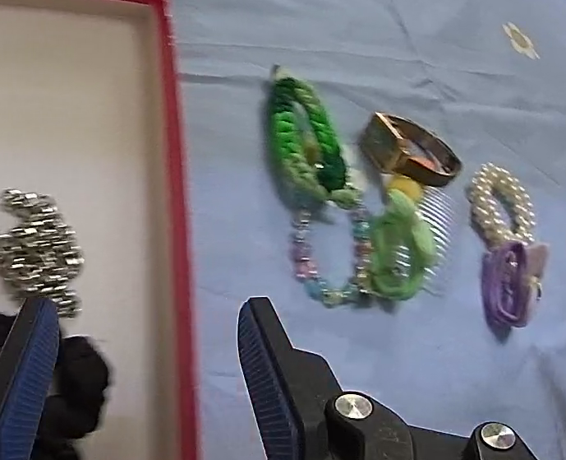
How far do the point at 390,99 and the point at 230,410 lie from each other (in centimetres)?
22.3

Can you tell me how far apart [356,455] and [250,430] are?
12.6 cm

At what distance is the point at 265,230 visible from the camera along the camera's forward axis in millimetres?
238

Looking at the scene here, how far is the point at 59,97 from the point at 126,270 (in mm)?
95

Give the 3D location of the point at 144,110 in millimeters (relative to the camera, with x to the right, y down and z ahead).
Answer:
(-68, -59, 241)

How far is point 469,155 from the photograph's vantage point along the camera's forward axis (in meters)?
0.334

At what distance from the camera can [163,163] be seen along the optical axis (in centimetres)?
22.3

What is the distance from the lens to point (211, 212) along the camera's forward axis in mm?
231

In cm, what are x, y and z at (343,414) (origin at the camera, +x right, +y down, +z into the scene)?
(1.1, 3.1, 8.2)

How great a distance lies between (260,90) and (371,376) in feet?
0.540

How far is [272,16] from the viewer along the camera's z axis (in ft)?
1.033

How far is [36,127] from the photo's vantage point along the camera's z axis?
0.211 meters

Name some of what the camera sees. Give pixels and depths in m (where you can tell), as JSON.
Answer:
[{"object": "black scrunchie", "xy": [55, 429], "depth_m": 0.142}, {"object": "silver chain", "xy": [30, 248]}]

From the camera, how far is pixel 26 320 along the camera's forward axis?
9.7cm

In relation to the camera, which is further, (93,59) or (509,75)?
(509,75)

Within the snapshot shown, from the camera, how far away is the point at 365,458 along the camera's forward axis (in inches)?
2.87

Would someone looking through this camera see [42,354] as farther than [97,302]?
No

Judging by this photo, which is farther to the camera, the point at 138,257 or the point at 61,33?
the point at 61,33
